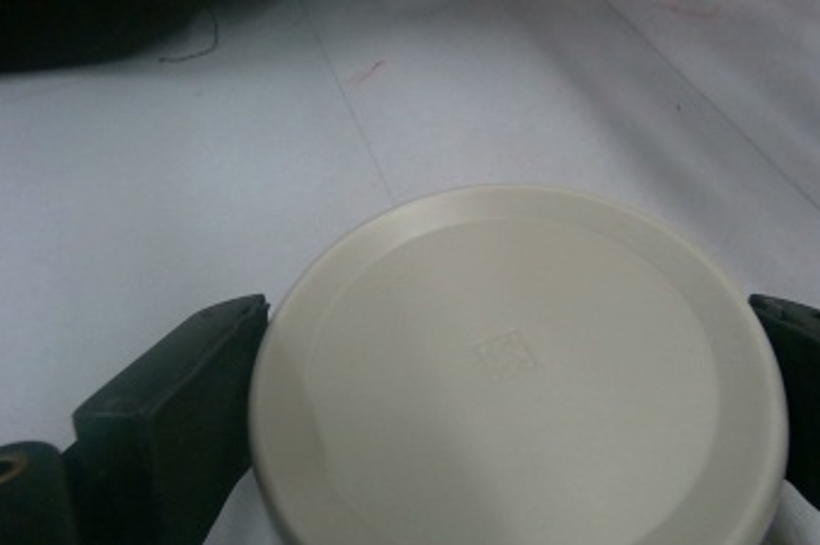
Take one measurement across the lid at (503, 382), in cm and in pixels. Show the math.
Real span ≈ 7.6 cm
Edge pixels: (252, 382), (780, 382)
Span in the image = 780 − 252 = 528 px
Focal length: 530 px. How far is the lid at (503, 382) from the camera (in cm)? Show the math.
Distance = focal length × real span ÷ span in the image = 530 × 7.6 ÷ 528 = 7.6 cm
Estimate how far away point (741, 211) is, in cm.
12.5
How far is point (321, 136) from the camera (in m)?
0.15
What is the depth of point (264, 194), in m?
0.14
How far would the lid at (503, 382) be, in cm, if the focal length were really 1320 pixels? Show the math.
Distance = focal length × real span ÷ span in the image = 1320 × 7.6 ÷ 528 = 19.0 cm
